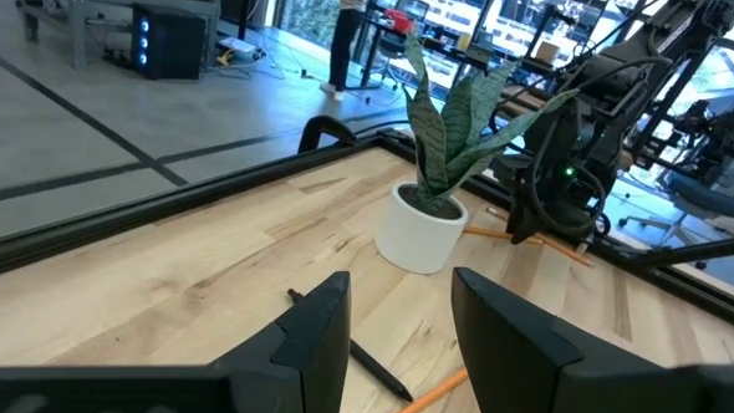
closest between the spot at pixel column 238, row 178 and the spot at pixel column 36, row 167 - the spot at pixel column 238, row 178
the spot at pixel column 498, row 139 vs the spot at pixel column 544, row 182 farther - the spot at pixel column 544, row 182
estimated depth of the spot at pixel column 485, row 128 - 491 mm
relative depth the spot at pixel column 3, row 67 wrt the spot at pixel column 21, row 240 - 2297 mm
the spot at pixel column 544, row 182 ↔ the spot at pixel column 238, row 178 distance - 410 mm
